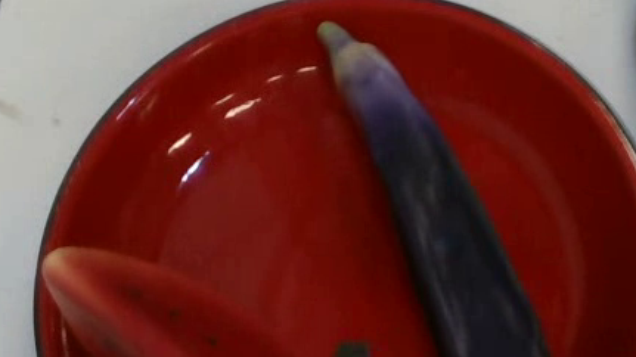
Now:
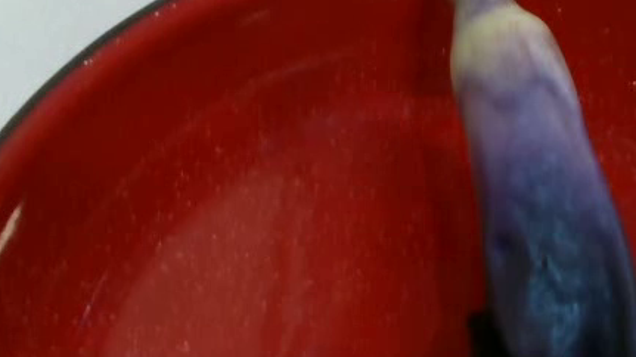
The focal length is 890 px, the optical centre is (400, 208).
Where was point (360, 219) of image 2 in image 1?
[310, 145]
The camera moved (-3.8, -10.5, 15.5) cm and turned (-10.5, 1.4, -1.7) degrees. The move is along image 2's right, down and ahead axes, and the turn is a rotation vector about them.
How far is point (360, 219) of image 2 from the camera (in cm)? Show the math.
Same point in image 1: (310, 145)
Lens distortion: small
Without the rotation = (310, 145) rotated by (10.5, -1.4, 1.7) degrees = (289, -26)
Shift in y = -26 − 219 = -245 px
Pixels from centre = -26 − 208 = -234 px
Depth = (focal length × move down − pixels from centre × move ahead) ÷ shift = (890 × (-10.5) − (-234) × 15.5) ÷ (-245) = (-9345 − (-3627)) ÷ (-245) = -5718 ÷ (-245) = 23.3 cm
